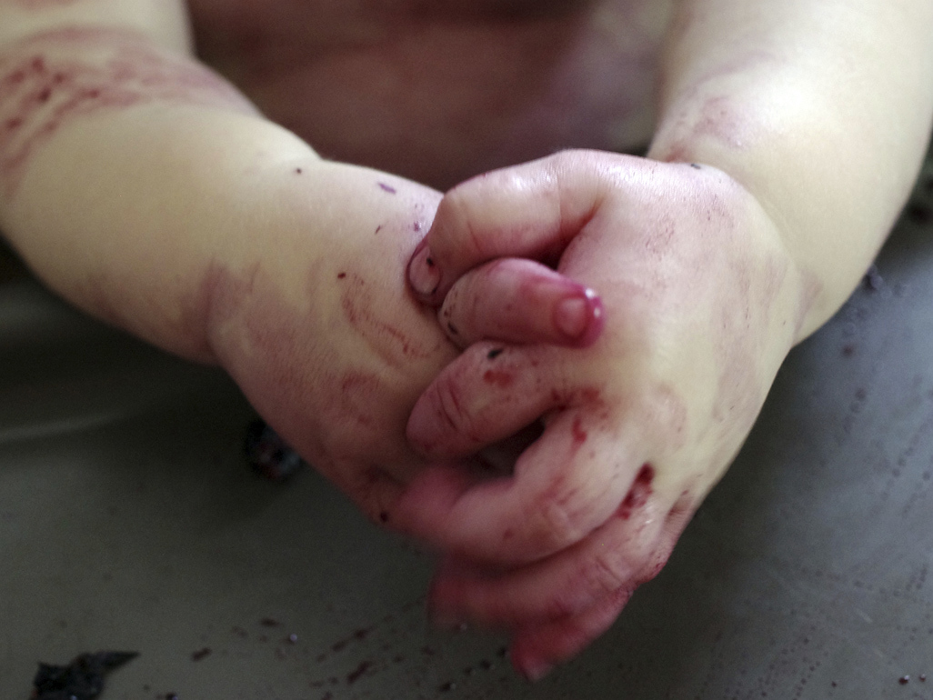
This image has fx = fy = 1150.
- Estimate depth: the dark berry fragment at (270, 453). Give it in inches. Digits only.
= 7.0
